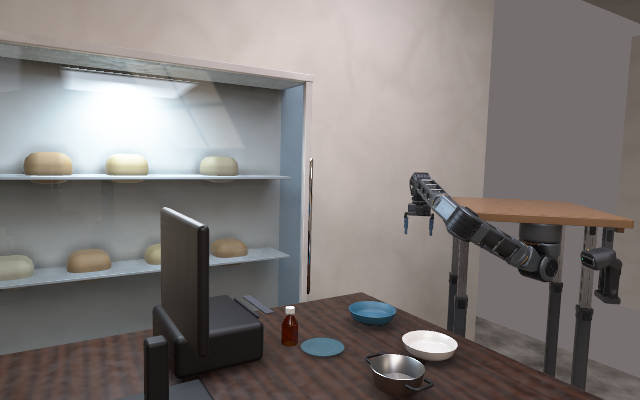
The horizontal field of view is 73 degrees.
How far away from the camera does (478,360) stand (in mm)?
1436

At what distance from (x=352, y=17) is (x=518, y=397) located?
2023 mm

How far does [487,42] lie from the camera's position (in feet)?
9.989

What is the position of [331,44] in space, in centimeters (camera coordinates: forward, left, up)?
(237.7, -6.3, 84.9)

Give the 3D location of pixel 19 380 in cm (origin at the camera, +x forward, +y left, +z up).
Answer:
(123.8, 85.5, -51.3)

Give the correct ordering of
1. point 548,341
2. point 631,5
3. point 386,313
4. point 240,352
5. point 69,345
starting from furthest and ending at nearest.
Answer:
point 631,5
point 548,341
point 386,313
point 69,345
point 240,352

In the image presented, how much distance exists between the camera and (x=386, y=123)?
2.632m

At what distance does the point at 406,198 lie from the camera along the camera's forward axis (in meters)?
2.774

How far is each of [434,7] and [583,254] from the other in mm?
1860

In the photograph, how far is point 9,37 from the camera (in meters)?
1.403

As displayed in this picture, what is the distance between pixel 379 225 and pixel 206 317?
74.24 inches

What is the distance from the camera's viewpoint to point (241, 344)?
1.343 meters

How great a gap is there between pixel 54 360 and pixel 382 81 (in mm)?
2097

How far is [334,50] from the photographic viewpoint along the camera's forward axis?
2391 mm

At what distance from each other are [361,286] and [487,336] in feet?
6.729

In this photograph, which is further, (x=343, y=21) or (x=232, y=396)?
(x=343, y=21)

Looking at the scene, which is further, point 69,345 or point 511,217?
point 511,217

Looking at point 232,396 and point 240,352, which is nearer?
point 232,396

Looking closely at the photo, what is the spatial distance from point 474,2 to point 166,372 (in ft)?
9.667

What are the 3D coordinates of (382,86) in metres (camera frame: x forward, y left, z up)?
(2.590, -0.372, 0.675)

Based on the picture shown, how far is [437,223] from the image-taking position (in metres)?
2.945

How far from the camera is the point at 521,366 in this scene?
1.401 metres

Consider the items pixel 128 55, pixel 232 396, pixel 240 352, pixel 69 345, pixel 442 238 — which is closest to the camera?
pixel 232 396
